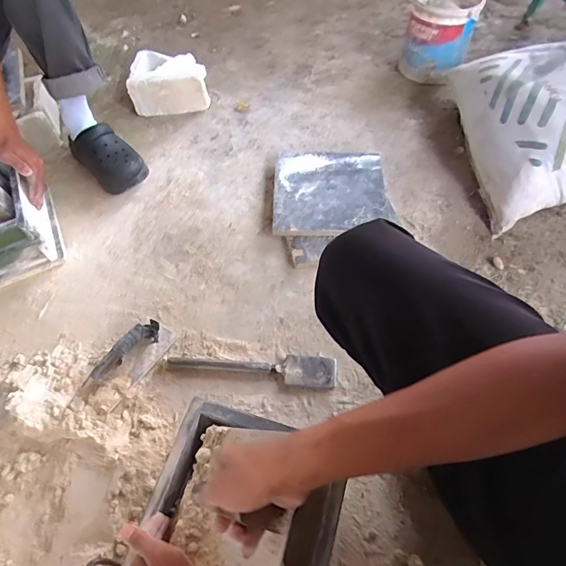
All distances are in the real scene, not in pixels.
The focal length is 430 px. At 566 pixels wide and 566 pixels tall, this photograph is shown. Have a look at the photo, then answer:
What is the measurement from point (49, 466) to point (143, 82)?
0.866m

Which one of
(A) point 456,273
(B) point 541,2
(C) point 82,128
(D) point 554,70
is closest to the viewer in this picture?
(A) point 456,273

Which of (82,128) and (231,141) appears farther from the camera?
(231,141)

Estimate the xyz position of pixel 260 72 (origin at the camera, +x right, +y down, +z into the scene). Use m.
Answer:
(-0.064, -0.603, 1.216)

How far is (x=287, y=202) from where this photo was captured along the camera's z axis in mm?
919

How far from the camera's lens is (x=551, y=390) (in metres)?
0.317

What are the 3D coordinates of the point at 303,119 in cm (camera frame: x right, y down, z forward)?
(5.2, -42.0, 109.3)

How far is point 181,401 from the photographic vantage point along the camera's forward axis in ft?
2.424

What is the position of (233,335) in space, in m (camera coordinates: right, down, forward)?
(-0.093, 0.098, 0.801)

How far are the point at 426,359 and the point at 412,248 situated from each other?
0.382ft

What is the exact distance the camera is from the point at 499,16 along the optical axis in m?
1.375

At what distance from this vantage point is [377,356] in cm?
43.9

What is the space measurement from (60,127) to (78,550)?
0.912 metres

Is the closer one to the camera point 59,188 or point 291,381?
point 291,381

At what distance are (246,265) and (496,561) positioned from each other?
2.069 ft

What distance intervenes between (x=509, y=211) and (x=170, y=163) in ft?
2.490

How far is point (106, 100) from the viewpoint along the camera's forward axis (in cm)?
117.6

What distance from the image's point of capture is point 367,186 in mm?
923

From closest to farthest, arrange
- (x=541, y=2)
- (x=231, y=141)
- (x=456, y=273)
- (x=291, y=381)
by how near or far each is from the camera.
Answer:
(x=456, y=273), (x=291, y=381), (x=231, y=141), (x=541, y=2)

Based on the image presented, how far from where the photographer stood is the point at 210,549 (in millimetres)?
465

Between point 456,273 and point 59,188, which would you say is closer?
point 456,273

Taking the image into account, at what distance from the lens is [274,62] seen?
48.76 inches

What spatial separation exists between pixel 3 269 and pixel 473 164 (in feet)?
3.306
